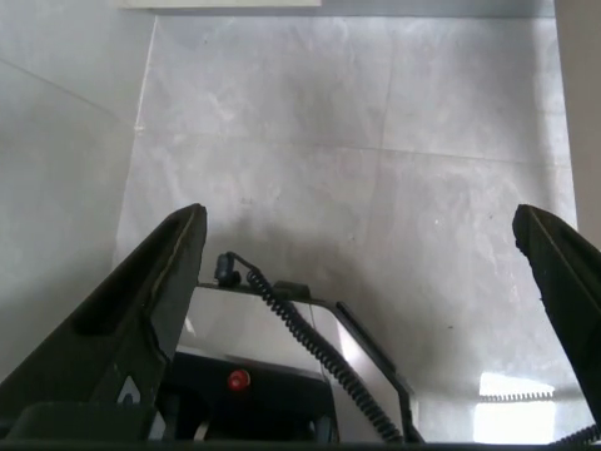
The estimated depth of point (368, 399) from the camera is 0.529 metres.
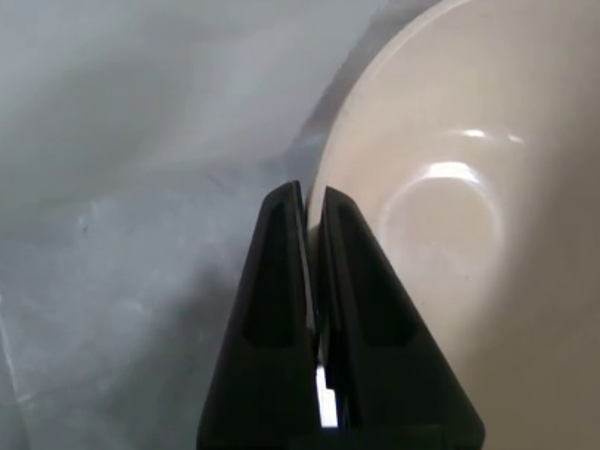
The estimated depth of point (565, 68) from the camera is 0.148 metres.
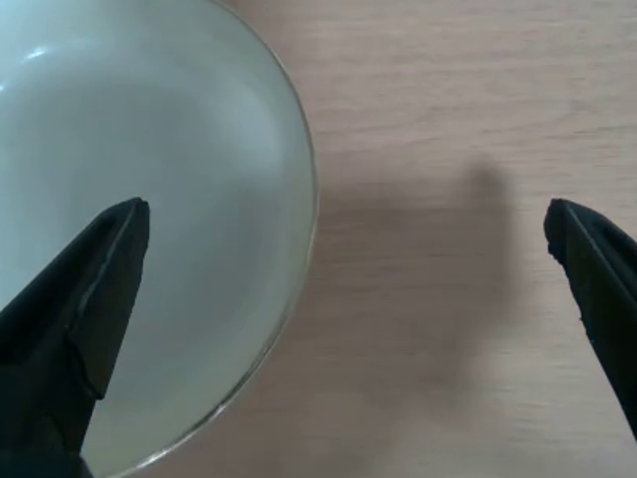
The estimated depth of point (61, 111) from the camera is 0.148 metres.
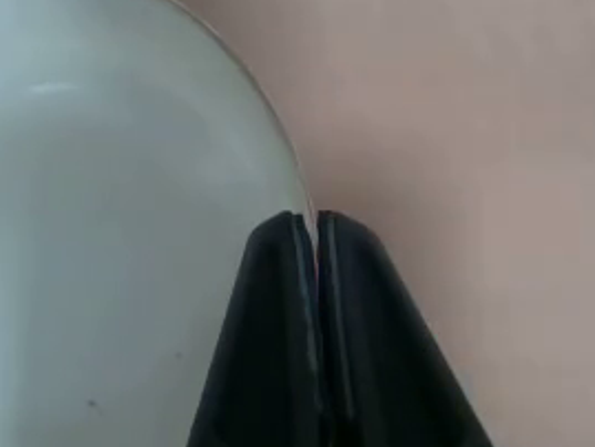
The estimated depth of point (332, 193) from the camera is 0.182 metres.
